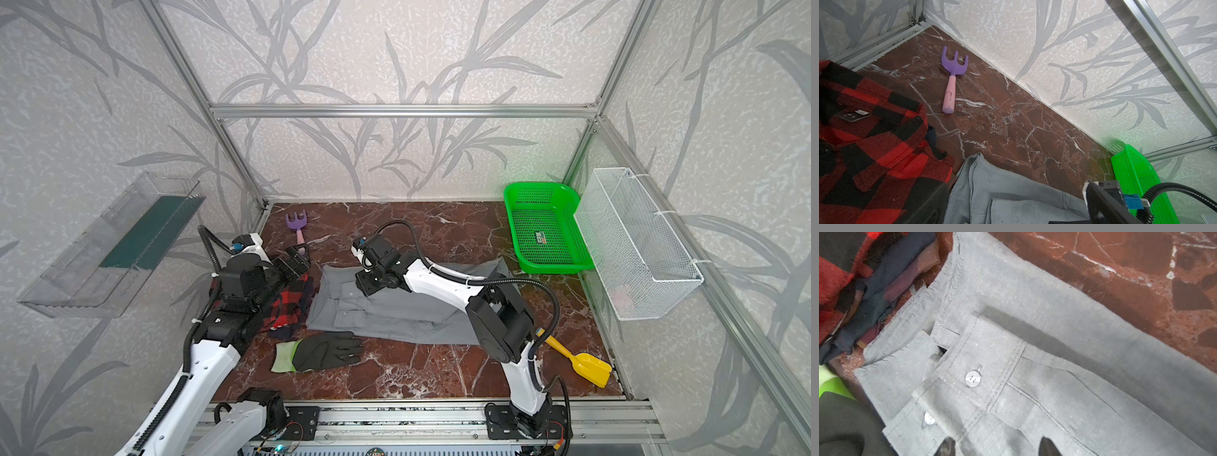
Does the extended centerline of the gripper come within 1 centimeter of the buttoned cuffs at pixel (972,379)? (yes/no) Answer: No.
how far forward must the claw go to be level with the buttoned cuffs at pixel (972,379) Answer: 7.5 centimeters.
